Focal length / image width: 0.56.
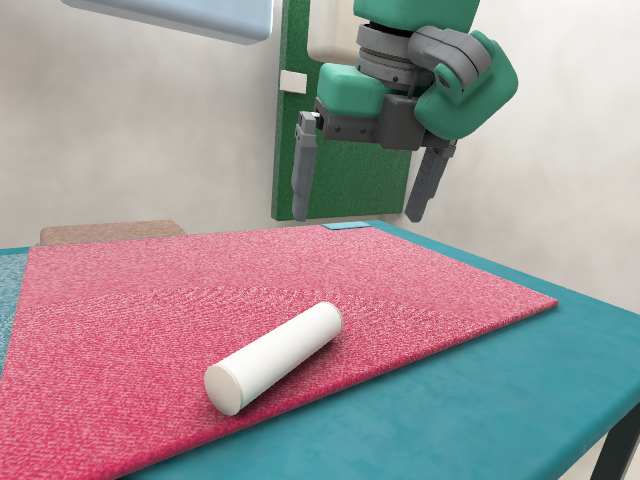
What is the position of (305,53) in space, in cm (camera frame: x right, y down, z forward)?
(-9.7, -124.3, 244.5)

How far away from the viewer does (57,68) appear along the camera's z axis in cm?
198.5

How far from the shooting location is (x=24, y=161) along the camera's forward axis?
2.021 m

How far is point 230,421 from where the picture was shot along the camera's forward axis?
0.493 meters

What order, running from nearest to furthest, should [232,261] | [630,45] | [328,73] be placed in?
[328,73] < [232,261] < [630,45]

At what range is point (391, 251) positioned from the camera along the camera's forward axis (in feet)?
4.229

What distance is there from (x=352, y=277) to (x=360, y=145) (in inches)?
82.47

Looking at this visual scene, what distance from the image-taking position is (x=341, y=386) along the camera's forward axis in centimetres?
59.1

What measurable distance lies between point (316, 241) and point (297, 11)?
1.781 meters

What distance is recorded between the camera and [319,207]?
2.874 meters

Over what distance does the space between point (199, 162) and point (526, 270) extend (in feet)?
7.787

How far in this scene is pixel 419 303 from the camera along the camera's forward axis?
0.902 m

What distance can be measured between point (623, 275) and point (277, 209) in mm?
2157

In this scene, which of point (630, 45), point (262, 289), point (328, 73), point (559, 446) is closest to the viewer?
point (328, 73)

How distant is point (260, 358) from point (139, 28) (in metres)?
2.342

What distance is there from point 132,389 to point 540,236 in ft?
8.448

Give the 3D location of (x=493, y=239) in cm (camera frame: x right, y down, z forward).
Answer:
(127.6, -0.4, 270.0)

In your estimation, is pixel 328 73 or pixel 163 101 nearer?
pixel 328 73

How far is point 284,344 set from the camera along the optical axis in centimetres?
56.5

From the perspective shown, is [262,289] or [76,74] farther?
[76,74]

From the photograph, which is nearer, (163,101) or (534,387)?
(534,387)

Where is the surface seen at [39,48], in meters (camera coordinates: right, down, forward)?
(-1.470, -1.003, 1.922)

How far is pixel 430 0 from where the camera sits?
0.759ft
